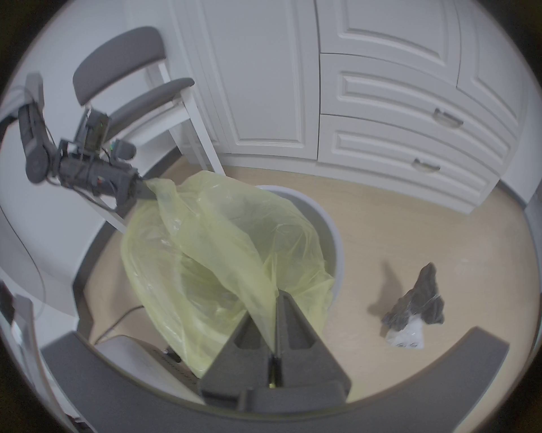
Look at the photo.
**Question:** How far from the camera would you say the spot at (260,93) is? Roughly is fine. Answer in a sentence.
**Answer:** Measured from the camera, the spot at (260,93) is 393 mm away.

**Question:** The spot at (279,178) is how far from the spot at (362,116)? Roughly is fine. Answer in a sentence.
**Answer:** The actual distance between the spot at (362,116) and the spot at (279,178) is close to 394 mm.

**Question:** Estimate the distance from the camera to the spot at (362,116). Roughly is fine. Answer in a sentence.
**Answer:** The distance from the camera to the spot at (362,116) comes out to 334 mm.

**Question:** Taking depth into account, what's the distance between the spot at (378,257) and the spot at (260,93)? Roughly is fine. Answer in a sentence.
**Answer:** The 3D distance between the spot at (378,257) and the spot at (260,93) comes to 628 mm.

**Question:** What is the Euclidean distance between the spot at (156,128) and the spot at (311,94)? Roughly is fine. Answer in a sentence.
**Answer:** The direct distance between the spot at (156,128) and the spot at (311,94) works out to 422 mm.

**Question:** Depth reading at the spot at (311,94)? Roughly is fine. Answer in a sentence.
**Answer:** As far as I can tell, the spot at (311,94) is 347 mm from the camera.

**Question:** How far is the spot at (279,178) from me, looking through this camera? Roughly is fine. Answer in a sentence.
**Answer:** The range from the camera to the spot at (279,178) is 623 mm.

